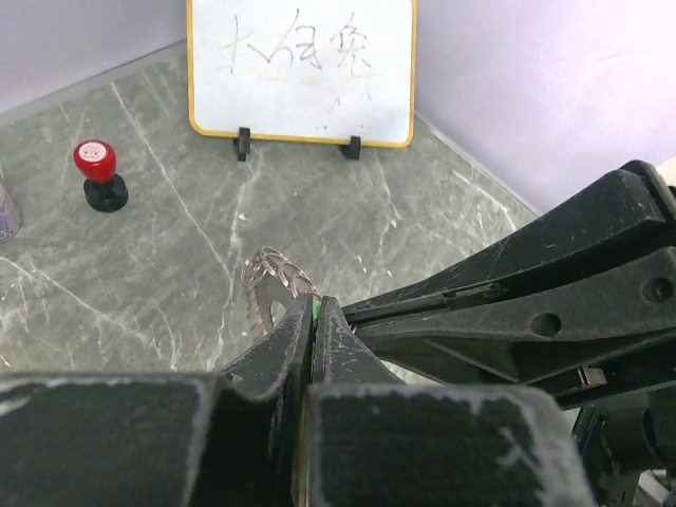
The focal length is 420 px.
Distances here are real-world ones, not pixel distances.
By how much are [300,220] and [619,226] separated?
0.401 m

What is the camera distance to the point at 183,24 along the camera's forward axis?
593 millimetres

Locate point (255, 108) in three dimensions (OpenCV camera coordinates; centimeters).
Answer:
(-10.1, -18.3, 51.0)

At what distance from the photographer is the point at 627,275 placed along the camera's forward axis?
126 millimetres

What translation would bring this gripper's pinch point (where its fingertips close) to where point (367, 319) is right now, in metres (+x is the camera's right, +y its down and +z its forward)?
(0.011, 0.006, 0.015)

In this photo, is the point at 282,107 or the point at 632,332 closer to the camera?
the point at 632,332

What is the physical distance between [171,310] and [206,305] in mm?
34

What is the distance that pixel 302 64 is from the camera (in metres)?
0.524

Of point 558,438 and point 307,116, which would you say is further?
point 307,116

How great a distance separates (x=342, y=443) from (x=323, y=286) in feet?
1.453

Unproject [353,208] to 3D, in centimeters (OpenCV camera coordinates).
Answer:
(2.1, -6.2, 53.8)

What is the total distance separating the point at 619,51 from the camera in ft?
1.627

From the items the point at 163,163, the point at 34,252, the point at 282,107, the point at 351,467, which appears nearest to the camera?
the point at 351,467

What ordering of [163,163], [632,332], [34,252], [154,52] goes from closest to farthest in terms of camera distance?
[632,332] → [34,252] → [163,163] → [154,52]

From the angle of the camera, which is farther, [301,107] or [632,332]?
[301,107]

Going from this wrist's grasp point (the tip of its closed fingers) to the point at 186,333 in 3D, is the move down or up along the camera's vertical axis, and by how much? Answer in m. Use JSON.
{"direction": "down", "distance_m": 0.057}

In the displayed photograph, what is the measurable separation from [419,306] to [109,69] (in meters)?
0.578

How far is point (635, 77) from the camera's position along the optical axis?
1.646 feet

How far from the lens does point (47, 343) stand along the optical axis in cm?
36.7

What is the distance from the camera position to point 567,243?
0.462 ft

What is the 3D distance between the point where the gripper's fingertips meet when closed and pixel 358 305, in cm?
1.9

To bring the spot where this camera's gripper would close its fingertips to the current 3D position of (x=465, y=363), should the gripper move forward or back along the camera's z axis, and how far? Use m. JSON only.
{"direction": "forward", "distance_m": 0.030}

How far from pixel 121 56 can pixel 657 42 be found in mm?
662

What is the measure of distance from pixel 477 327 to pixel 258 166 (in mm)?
433

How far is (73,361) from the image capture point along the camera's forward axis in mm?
367

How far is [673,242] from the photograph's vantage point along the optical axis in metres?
0.129

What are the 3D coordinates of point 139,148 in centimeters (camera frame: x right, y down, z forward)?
(-23.5, -12.9, 49.0)
